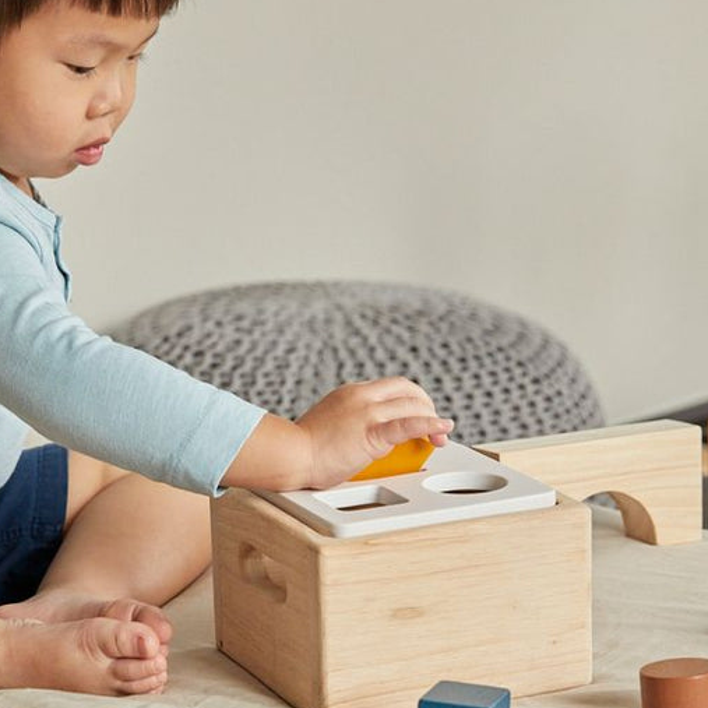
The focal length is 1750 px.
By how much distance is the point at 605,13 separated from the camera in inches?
86.4

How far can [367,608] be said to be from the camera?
86 cm

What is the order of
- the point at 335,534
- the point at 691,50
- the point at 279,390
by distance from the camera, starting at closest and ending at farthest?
1. the point at 335,534
2. the point at 279,390
3. the point at 691,50

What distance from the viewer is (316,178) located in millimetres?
1890

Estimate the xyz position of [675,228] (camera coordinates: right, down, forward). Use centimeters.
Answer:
(43, -17, 238)

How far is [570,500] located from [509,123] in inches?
48.4

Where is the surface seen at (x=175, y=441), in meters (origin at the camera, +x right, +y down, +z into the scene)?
(-0.09, 0.05, 0.91)

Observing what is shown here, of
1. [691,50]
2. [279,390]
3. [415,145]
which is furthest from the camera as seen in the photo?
[691,50]

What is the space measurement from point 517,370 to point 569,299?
25.5 inches

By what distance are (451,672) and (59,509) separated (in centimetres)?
35

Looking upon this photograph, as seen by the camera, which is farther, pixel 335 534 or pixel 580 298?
pixel 580 298

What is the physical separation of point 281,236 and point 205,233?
11 centimetres

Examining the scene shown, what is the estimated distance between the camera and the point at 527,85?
6.91ft

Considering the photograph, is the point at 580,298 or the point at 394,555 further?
the point at 580,298

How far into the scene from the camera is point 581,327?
226cm

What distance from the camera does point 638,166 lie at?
90.5 inches

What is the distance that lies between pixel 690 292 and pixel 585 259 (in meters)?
0.25

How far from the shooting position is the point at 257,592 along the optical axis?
3.02 feet

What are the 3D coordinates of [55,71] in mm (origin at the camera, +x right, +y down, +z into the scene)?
(-172, -163, 1003)

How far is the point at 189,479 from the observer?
2.99 feet

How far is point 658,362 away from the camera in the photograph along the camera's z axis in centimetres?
238

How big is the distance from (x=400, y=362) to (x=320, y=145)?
41 centimetres

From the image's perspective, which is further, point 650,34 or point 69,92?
point 650,34
